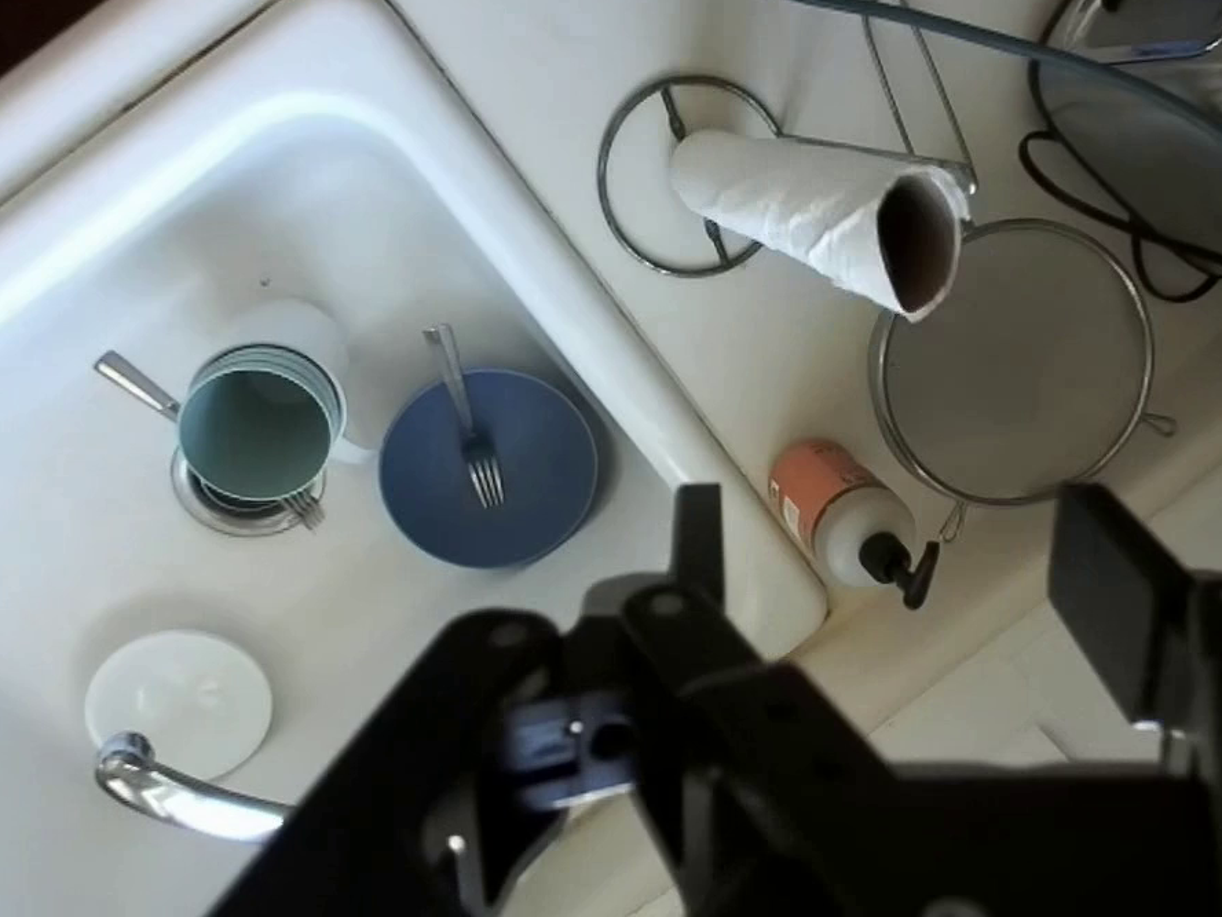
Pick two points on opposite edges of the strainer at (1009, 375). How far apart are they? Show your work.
True span ≈ 21.9 cm
Opposite edges: (908, 473), (1123, 267)
Apparent span = sqrt((1123 - 908)^2 + (473 - 267)^2) = 298 px
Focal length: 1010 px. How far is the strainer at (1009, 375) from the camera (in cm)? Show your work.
Distance from the camera = focal length * true span / apparent span = 1010 * 21.9 / 298 = 74.2 cm
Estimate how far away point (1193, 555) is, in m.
0.711
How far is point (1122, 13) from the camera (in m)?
0.623
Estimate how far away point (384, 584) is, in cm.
88.3
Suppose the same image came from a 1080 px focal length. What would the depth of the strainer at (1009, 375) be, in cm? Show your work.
Distance from the camera = focal length * true span / apparent span = 1080 * 21.9 / 298 = 79.4 cm
